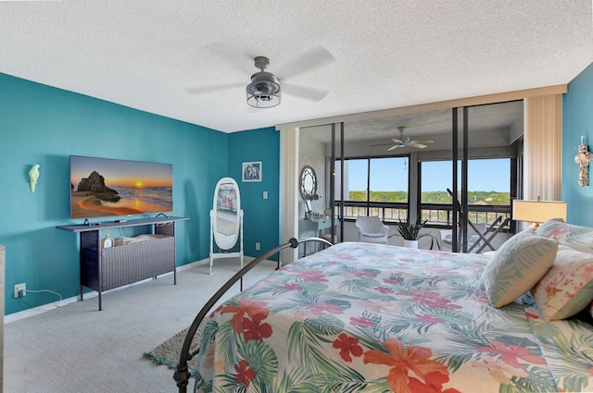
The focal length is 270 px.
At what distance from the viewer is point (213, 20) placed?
1.74 metres

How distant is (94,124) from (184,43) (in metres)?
1.97

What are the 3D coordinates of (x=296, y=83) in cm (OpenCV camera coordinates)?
(0, -115, 272)

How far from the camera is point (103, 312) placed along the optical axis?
107 inches

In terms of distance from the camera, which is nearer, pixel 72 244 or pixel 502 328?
pixel 502 328

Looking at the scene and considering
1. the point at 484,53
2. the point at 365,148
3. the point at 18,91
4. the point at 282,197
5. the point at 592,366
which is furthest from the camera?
the point at 365,148

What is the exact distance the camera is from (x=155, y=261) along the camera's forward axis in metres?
3.33

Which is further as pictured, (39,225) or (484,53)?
(39,225)

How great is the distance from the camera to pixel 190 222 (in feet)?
14.3

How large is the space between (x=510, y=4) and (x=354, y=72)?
3.78 ft

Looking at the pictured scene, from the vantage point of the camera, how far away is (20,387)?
5.51 ft

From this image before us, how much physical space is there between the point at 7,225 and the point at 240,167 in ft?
10.0

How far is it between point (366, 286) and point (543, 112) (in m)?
3.02

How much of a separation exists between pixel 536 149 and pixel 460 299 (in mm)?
2661

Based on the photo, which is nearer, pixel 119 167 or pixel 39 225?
pixel 39 225

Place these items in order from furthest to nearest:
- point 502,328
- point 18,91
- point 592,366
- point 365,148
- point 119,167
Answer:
point 365,148, point 119,167, point 18,91, point 502,328, point 592,366

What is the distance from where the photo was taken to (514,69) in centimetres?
240

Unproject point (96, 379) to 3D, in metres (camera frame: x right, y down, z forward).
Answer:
(-1.30, 1.20, 1.76)

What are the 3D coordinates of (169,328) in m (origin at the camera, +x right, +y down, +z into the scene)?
(-1.14, 1.18, 2.40)

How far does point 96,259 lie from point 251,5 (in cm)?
284

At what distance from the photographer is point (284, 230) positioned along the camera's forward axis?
14.7 ft

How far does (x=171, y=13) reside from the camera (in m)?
1.66

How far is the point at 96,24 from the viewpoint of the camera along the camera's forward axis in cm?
176
